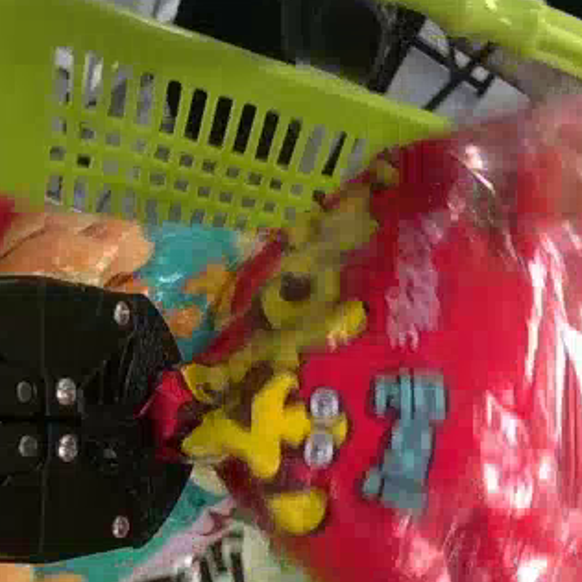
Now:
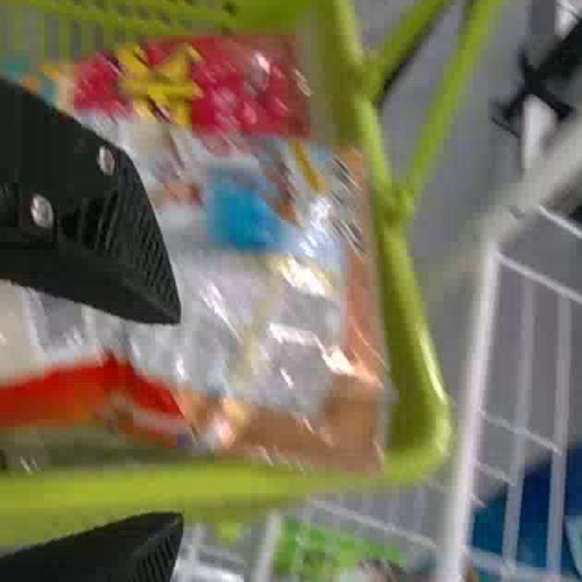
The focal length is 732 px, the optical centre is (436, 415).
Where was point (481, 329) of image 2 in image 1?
out of view
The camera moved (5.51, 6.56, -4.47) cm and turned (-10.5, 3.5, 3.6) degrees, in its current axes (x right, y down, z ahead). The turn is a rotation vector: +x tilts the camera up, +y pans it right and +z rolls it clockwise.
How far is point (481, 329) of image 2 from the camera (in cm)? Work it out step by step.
Same point in image 1: out of view, so can't triangulate
Estimated depth ≈ 35.2 cm
